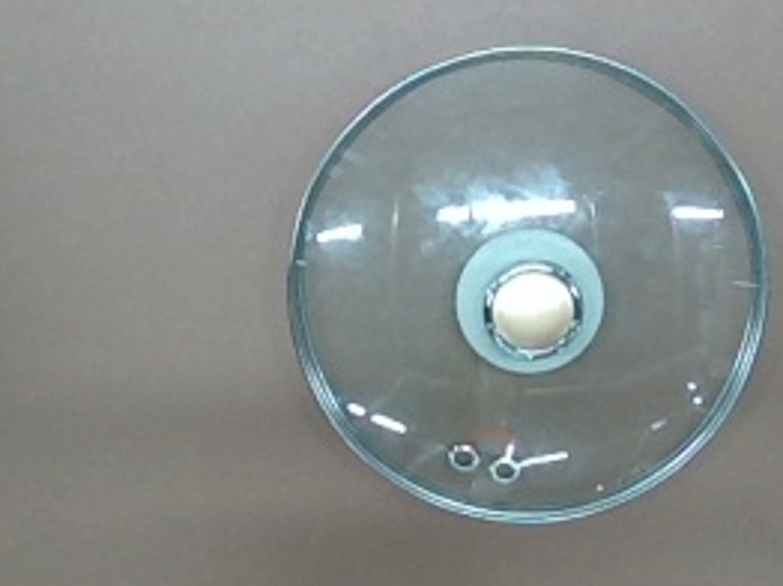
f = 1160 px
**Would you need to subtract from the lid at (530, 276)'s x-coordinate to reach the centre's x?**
yes

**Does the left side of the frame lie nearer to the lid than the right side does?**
no

